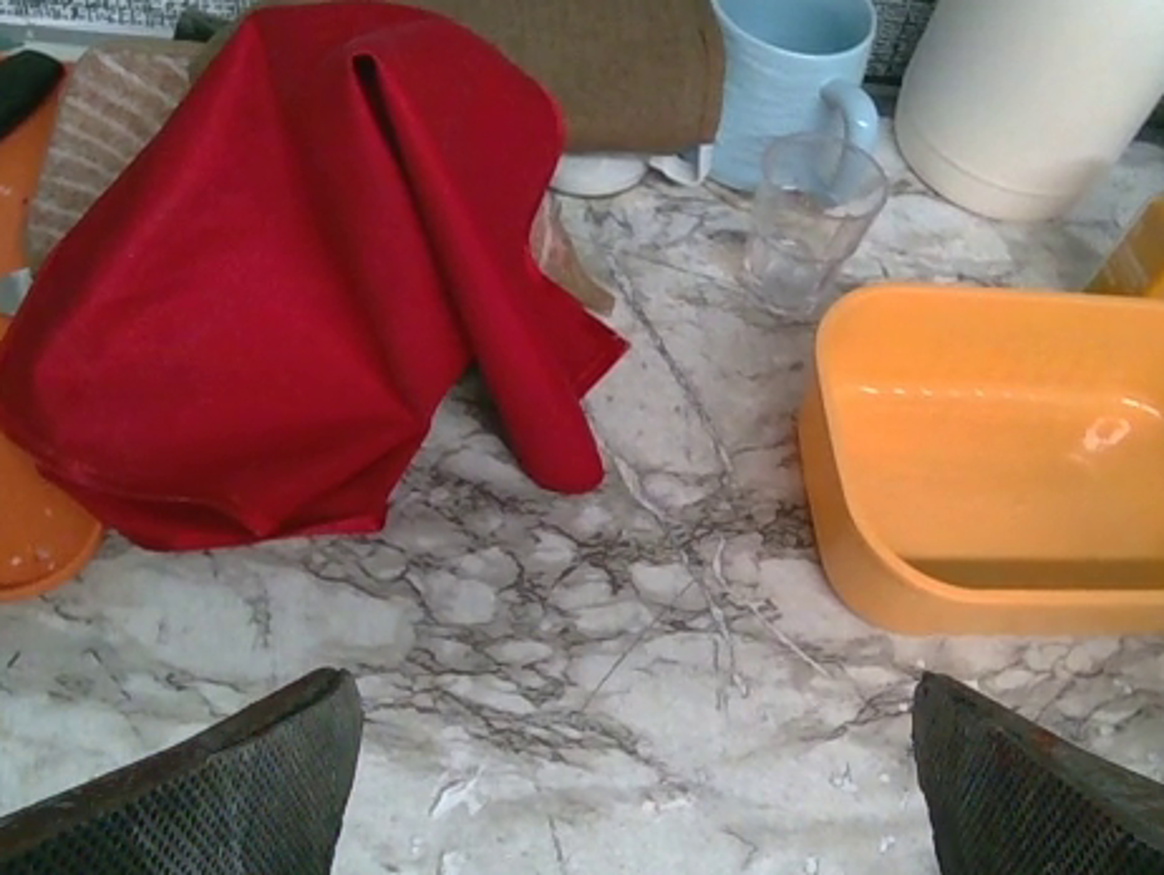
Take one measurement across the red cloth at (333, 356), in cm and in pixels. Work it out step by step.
Physical span: about 25.0 cm
Opposite edges: (174, 549), (548, 99)
Span in pixels = sqrt((548 - 174)^2 + (549 - 99)^2) = 585 px
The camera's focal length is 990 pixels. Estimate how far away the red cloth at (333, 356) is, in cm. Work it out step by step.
Depth = focal length * physical span / span in pixels = 990 * 25.0 / 585 = 42.3 cm
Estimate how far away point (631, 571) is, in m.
0.436
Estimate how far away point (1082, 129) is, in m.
0.528
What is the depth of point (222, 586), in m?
0.400
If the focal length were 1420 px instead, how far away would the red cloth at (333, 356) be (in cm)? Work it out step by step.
Depth = focal length * physical span / span in pixels = 1420 * 25.0 / 585 = 60.7 cm
